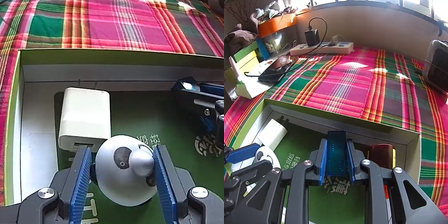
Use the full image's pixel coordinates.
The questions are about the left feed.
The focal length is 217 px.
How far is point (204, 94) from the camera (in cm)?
15.5
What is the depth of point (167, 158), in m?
0.10
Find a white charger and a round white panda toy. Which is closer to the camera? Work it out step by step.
White charger: pixel (86, 117), depth ≈ 13.7 cm
Round white panda toy: pixel (121, 182), depth ≈ 11.1 cm
Comparison: 11.1 < 13.7
Closer to the camera: round white panda toy
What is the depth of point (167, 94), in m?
0.20
